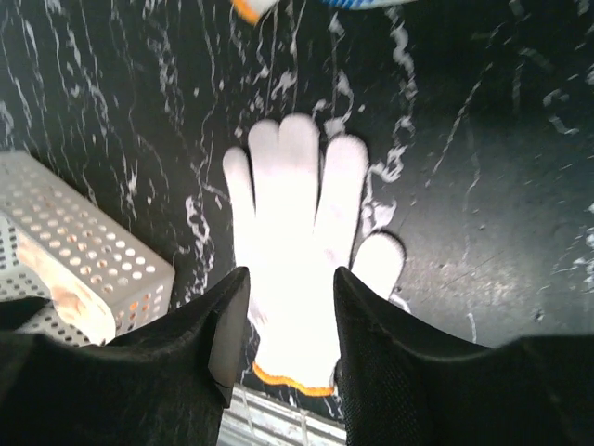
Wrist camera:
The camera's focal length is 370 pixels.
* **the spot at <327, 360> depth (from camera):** 293 millimeters
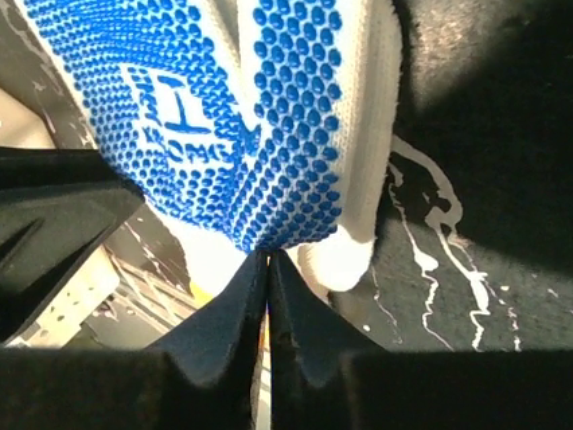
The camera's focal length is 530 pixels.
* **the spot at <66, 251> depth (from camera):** 201 millimeters
